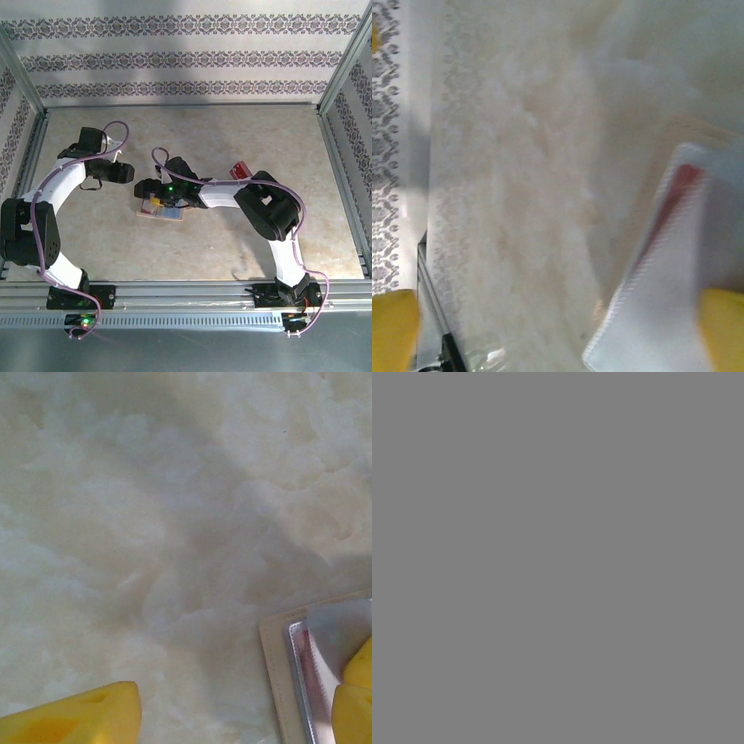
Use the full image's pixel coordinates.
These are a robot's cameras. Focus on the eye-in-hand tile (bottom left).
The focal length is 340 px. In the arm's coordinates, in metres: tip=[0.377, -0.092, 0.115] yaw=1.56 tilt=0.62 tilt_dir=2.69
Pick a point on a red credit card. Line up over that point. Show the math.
Red credit card: pixel (307, 661)
Going straight down, the gripper lands at: (185, 655)
Offset right in the picture ≈ 0.076 m
Offset up in the picture ≈ -0.007 m
Picture right, in the arm's axes = (cos(yaw), sin(yaw)) = (cos(1.56), sin(1.56)) = (0.011, 1.000)
Picture up, in the arm's axes = (-sin(yaw), cos(yaw)) = (-1.000, 0.011)
Move = offset right × picture right + offset up × picture up = 0.076 × (0.011, 1.000) + (-0.007) × (-1.000, 0.011) = (0.008, 0.076) m
Target = tip + move = (0.377, -0.092) + (0.008, 0.076) = (0.385, -0.016) m
Length of the move = √(0.008² + 0.076²) = 0.076 m
Lined up before moving (within 0.02 m)? 0.076 ≥ 0.02, so no
